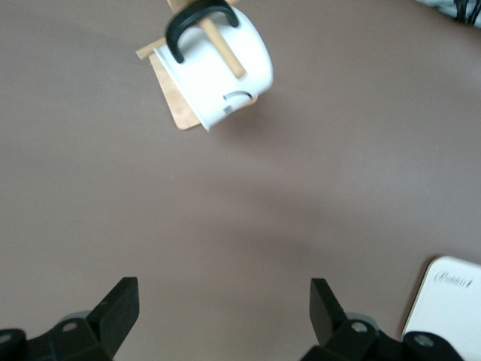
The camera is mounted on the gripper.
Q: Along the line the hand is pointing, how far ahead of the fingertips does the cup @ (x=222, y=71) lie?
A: ~11.0 centimeters
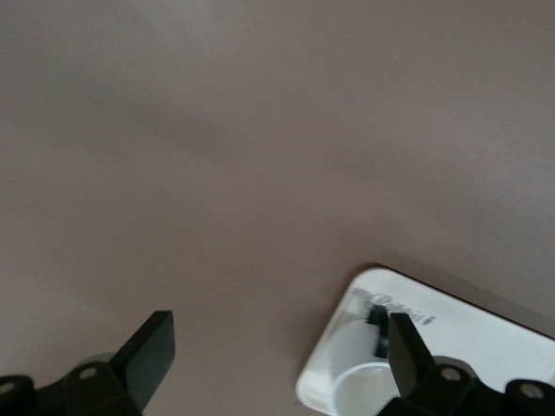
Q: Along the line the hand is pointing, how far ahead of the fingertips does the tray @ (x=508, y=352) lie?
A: ~28.0 centimeters
